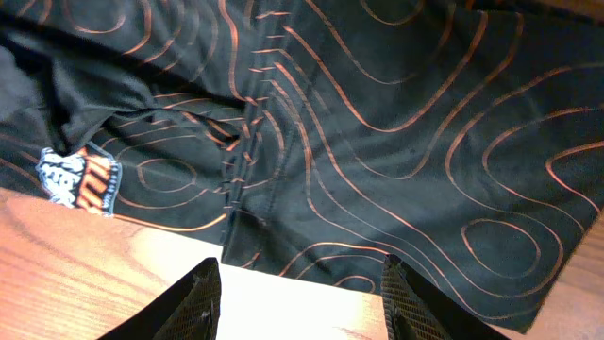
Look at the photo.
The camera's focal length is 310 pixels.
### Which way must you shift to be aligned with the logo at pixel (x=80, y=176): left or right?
Left.

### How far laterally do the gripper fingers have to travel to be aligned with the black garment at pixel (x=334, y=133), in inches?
0.8in to the right.

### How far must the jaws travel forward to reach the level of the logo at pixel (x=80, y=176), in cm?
Roughly 10.8cm.

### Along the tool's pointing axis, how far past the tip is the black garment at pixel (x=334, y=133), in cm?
Roughly 9.4cm.

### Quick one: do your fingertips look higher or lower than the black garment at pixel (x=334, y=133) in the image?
Lower.

